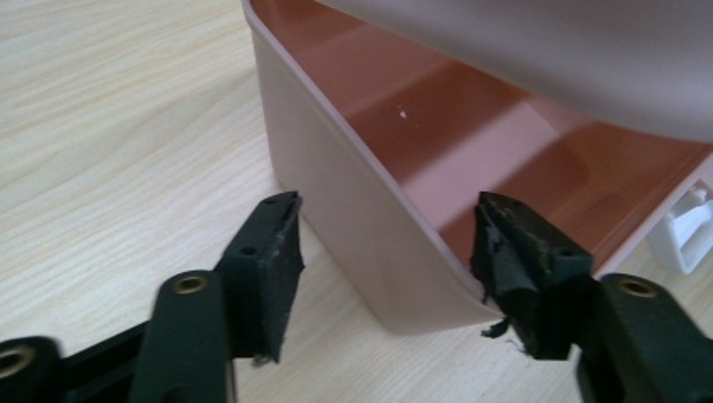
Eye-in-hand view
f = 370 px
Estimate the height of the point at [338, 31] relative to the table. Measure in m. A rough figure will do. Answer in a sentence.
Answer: Its height is 0.07 meters.
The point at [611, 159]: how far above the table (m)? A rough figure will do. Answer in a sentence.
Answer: It's 0.02 meters up.
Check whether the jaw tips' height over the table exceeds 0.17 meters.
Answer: No
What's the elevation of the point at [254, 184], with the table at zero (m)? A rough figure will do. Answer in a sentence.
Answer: It's 0.00 meters up.
